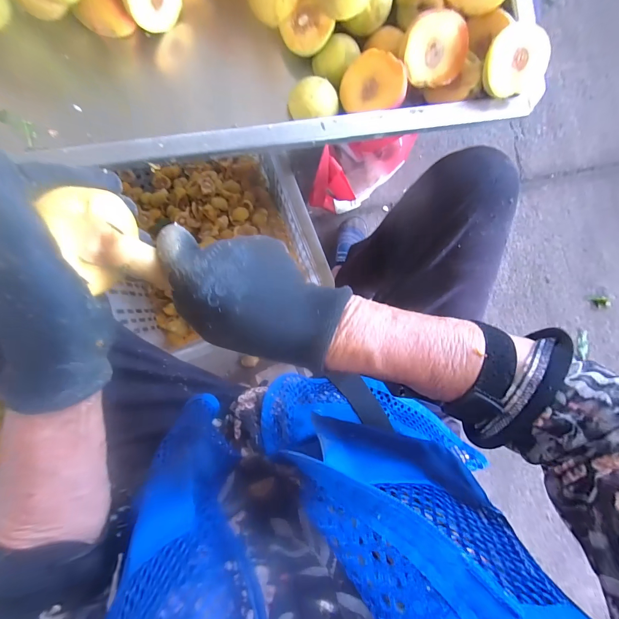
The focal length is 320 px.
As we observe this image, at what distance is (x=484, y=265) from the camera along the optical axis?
0.35 meters

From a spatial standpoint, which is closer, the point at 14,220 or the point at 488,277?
the point at 14,220

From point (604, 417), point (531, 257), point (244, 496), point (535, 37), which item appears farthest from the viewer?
point (531, 257)

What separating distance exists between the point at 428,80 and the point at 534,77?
10.9 centimetres

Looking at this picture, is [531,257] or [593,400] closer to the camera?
[593,400]

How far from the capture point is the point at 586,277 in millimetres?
896

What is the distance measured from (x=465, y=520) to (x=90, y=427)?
243 millimetres

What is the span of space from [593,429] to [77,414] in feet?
1.01

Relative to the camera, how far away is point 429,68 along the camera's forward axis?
1.106 ft

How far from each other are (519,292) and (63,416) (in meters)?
0.97

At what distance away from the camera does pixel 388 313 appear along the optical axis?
22.2 cm

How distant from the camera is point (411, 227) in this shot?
0.40m

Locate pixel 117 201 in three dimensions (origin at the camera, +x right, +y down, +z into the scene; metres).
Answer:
(-0.124, -0.070, 0.208)

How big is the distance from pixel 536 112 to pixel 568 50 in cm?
21.7

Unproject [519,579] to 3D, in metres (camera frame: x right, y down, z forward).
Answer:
(0.102, 0.132, 0.157)

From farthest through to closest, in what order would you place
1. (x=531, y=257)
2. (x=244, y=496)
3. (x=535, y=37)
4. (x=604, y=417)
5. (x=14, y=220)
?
1. (x=531, y=257)
2. (x=535, y=37)
3. (x=244, y=496)
4. (x=604, y=417)
5. (x=14, y=220)

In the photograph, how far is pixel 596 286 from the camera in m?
0.90

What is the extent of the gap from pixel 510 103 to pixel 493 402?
1.104 feet

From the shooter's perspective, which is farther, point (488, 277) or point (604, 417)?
point (488, 277)

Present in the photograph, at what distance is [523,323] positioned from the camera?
0.85 meters

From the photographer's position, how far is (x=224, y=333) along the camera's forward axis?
0.21 metres

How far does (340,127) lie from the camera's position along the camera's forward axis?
32.2cm

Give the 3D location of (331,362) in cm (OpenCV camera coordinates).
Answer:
(1.4, 3.4, 20.8)
